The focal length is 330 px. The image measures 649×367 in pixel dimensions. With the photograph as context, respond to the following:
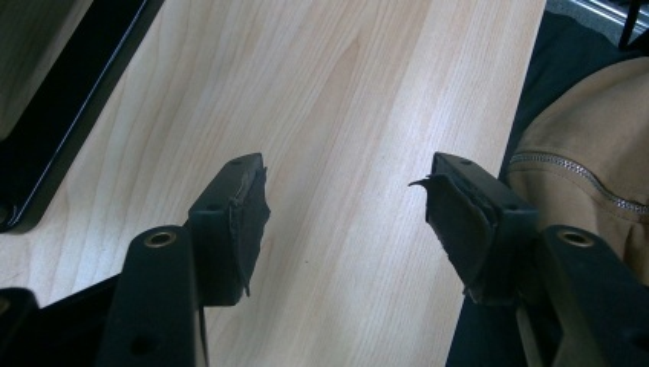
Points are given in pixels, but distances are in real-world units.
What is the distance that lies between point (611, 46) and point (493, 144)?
0.841 ft

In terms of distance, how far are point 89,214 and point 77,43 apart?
0.10 meters

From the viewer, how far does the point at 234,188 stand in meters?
0.09

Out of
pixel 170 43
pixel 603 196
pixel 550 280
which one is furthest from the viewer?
pixel 603 196

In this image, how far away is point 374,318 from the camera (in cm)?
19.7

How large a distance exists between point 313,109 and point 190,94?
76 mm

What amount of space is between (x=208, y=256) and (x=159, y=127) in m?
0.15

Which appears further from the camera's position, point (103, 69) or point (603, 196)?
point (603, 196)

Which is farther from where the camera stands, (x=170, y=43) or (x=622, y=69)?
(x=622, y=69)

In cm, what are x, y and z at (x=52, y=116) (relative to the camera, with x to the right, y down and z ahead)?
(-15.2, -3.7, 18.4)

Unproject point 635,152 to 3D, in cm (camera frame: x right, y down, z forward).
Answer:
(23.1, -2.4, 24.5)

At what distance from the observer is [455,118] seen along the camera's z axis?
22.1 cm

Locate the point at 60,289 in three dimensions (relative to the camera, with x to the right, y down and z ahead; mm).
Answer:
(-146, 59, 182)

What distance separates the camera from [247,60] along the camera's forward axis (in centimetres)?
21.2

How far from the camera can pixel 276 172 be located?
0.20 metres

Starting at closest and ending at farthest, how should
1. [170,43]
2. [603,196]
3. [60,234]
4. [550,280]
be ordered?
[550,280]
[60,234]
[170,43]
[603,196]

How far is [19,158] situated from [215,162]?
102mm

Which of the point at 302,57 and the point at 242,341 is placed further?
the point at 302,57

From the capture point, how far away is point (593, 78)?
0.30 meters

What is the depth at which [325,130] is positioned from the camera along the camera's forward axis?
0.21 m

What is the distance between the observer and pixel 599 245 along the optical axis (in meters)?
0.07

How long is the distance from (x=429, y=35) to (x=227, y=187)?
0.20 meters

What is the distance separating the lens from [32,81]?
197mm
